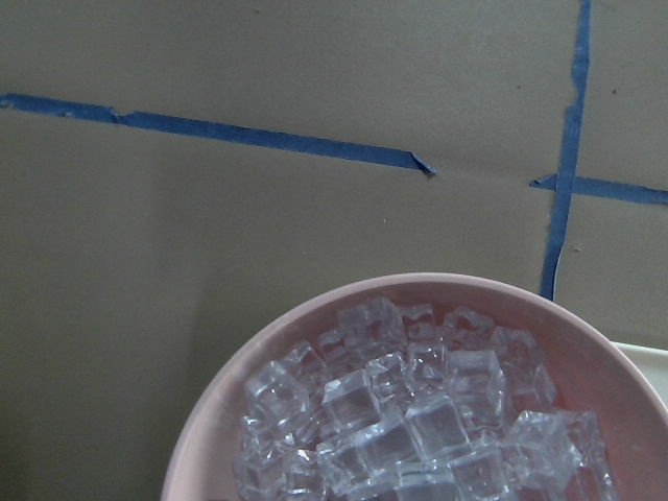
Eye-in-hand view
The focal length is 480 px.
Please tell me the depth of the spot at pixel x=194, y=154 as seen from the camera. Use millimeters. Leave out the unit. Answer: 284
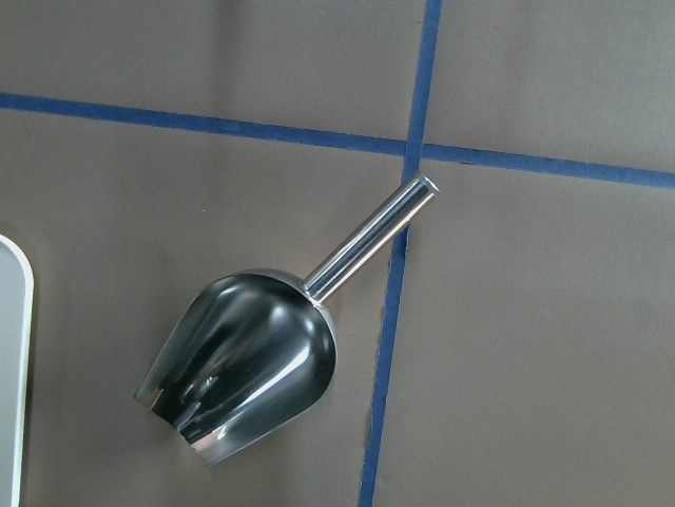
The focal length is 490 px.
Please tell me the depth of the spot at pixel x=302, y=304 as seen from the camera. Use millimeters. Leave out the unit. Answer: 285
